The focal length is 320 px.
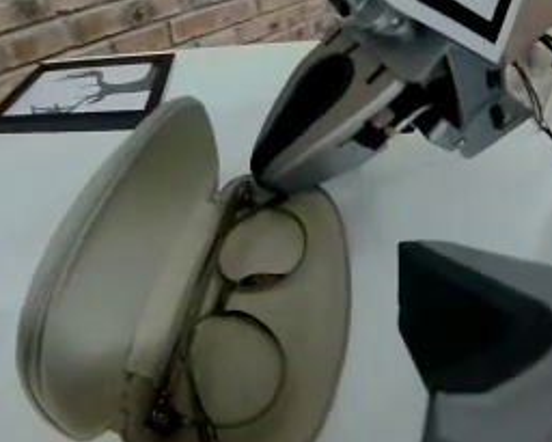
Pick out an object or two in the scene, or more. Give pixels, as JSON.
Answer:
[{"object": "open beige oval glasses case", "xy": [104, 274]}]

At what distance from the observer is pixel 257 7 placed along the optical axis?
0.629 metres

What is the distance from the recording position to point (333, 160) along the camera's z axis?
0.179m

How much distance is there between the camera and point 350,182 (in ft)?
0.838

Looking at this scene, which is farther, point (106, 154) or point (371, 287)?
point (106, 154)

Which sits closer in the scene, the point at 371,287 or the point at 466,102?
the point at 466,102

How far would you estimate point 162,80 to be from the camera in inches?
12.75

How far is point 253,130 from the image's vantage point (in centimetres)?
28.9

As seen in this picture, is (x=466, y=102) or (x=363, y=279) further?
(x=363, y=279)

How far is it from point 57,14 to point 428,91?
19.69 inches

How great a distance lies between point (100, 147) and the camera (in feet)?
0.868

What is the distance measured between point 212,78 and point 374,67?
24.4 centimetres

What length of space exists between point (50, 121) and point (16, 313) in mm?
197

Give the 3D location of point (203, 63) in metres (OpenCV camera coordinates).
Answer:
(-0.089, -0.197, 0.373)

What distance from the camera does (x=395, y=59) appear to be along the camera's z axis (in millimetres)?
147

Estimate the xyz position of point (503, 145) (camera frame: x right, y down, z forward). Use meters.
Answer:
(0.216, -0.055, 0.286)

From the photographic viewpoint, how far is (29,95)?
294 millimetres

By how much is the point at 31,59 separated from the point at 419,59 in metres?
0.514
